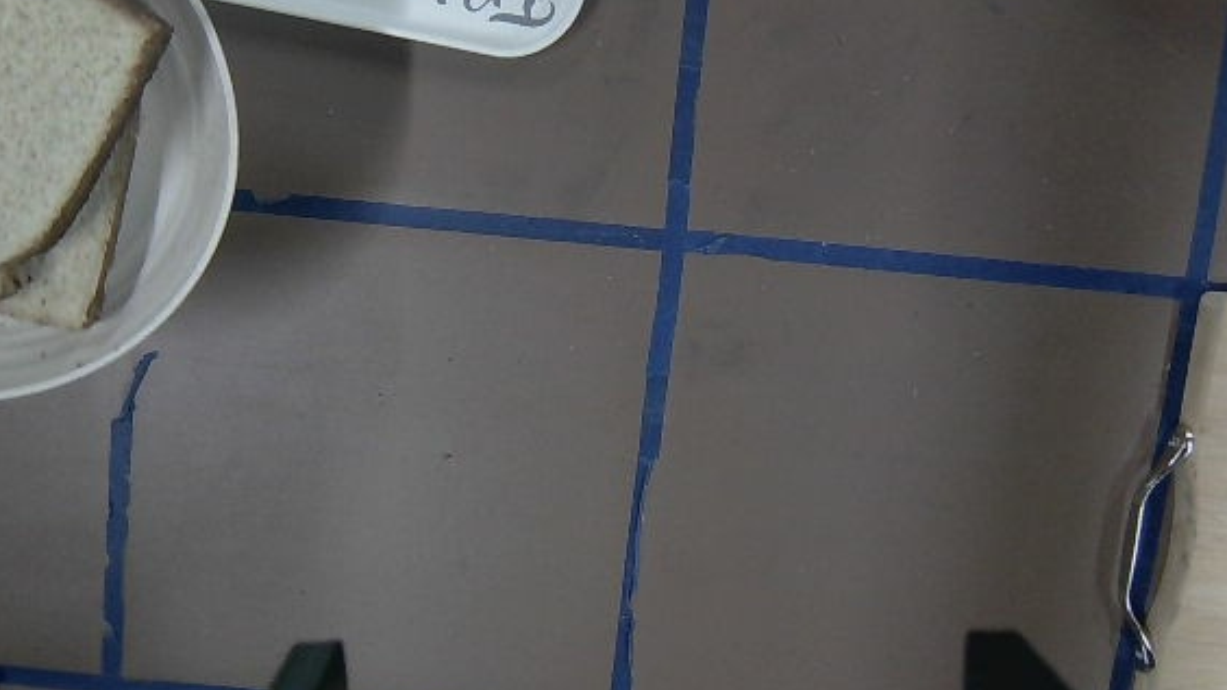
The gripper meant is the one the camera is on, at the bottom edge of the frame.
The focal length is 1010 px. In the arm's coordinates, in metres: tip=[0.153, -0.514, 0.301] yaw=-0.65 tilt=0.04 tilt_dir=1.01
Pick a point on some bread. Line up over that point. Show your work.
Bread: pixel (16, 59)
Going straight down, the gripper lands at: (605, 374)
Gap right in the picture ≈ -0.182 m
Gap up in the picture ≈ 0.124 m
Picture right, in the arm's axes = (cos(yaw), sin(yaw)) = (cos(-0.65), sin(-0.65)) = (0.796, -0.605)
Picture up, in the arm's axes = (-sin(yaw), cos(yaw)) = (0.605, 0.796)
Move = gap right * picture right + gap up * picture up = -0.182 * (0.796, -0.605) + 0.124 * (0.605, 0.796) = (-0.070, 0.209) m
Goal = tip + move = (0.153, -0.514) + (-0.070, 0.209) = (0.083, -0.305) m
Distance to move = sqrt((-0.070)^2 + 0.209^2) = 0.220 m
Already lined up (within 0.02 m)? 0.220 >= 0.02, so no
